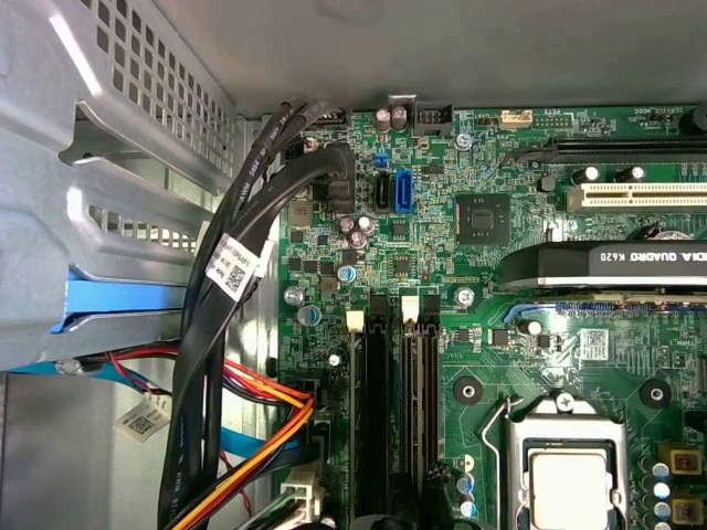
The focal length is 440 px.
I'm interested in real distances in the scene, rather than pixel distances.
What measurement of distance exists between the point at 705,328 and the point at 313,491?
6.87 inches

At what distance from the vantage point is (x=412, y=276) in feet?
0.605

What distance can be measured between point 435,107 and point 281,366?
130 millimetres

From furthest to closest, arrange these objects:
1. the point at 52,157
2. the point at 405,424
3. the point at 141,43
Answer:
the point at 405,424 > the point at 141,43 > the point at 52,157

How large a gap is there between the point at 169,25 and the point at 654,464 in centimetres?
25.2

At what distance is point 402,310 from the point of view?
0.177 m

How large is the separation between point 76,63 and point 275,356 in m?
0.125

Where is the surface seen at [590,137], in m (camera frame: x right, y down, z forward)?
(0.100, -0.056, 0.182)

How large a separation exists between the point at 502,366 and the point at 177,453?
0.127 m

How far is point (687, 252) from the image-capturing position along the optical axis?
0.385 ft

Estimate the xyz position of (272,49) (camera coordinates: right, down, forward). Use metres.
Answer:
(-0.029, -0.082, 0.160)

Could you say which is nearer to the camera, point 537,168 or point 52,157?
point 52,157

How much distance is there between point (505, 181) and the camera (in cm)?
18.7

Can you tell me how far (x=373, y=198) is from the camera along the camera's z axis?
0.603 ft

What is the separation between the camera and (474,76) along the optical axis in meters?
0.175

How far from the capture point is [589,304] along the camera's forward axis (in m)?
0.181

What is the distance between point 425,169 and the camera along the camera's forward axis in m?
0.185

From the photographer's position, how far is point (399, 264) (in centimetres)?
18.4

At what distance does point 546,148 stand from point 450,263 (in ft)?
0.202

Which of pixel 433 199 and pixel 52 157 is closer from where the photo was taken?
pixel 52 157

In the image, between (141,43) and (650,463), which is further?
(650,463)

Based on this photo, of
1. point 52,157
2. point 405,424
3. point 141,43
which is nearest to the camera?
point 52,157

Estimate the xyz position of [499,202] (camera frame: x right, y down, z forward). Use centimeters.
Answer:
(6.2, -2.9, 18.5)
